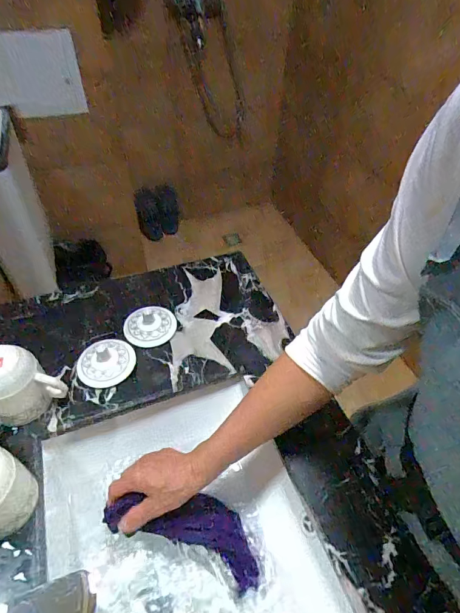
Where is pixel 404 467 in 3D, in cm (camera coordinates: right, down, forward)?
(18.7, 17.2, 39.4)

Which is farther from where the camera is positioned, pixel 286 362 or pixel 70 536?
pixel 70 536

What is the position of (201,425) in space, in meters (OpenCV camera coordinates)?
(-0.046, 0.193, 0.599)

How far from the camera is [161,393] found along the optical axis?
0.54 metres

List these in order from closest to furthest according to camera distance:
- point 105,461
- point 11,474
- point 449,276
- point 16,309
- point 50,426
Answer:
point 449,276 → point 11,474 → point 50,426 → point 105,461 → point 16,309

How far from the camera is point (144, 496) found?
1.493 feet

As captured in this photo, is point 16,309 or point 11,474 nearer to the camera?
point 11,474

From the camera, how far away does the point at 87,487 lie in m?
0.53

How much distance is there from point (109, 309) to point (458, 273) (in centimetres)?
55.1

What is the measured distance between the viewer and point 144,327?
0.60m

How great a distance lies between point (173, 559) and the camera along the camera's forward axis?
503 millimetres

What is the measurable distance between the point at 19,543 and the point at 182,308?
0.38 meters

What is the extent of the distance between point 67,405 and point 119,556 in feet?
0.73

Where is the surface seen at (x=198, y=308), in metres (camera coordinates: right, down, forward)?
(-0.055, 0.003, 0.650)

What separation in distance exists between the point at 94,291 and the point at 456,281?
58.1 cm

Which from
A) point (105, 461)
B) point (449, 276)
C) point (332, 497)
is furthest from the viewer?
point (105, 461)

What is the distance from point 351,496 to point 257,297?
34.6 cm

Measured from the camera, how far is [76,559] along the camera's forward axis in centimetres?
49.1

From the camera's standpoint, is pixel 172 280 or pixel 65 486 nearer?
pixel 65 486

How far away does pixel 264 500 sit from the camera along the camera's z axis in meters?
0.52

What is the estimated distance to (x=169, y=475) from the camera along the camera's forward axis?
1.447ft

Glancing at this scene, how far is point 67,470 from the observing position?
0.52 metres

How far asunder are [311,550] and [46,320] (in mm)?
530
